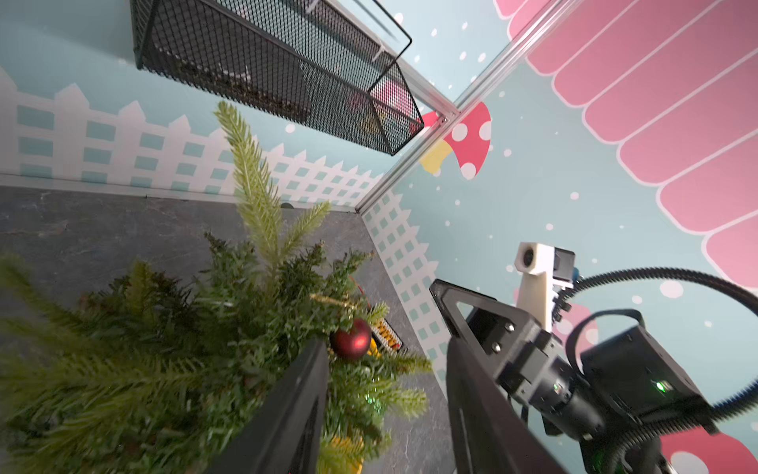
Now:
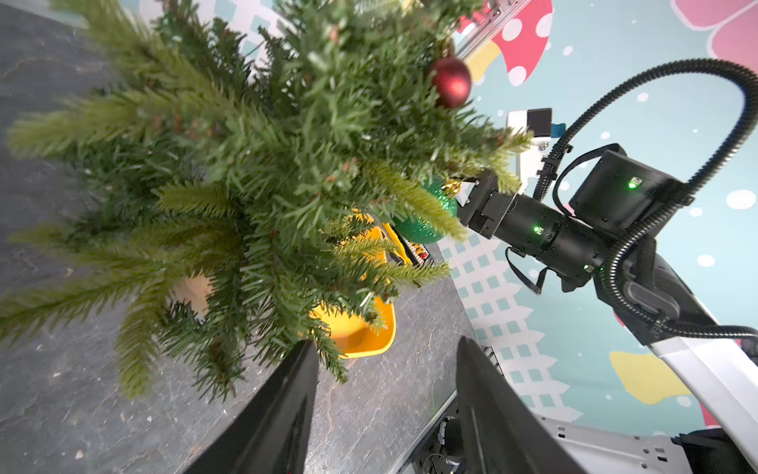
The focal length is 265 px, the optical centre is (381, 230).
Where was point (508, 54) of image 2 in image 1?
[459, 152]
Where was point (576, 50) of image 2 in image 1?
[515, 152]
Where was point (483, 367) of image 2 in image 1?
on the gripper
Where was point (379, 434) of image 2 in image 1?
out of view
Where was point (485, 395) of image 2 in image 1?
on the gripper
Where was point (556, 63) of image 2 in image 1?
[500, 162]
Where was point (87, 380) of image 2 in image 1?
out of view
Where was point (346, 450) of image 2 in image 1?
out of view
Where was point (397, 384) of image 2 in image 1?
out of view
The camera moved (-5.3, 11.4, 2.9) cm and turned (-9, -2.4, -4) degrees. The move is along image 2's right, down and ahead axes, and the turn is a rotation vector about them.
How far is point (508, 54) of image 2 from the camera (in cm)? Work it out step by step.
Same point in image 1: (459, 152)
Lens distortion: small, but non-square pixels can throw off triangulation
Estimated depth: about 67.0 cm
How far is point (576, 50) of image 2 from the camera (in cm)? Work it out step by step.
Same point in image 1: (515, 152)
Lens distortion: small, but non-square pixels can throw off triangulation
Estimated depth: about 58.3 cm
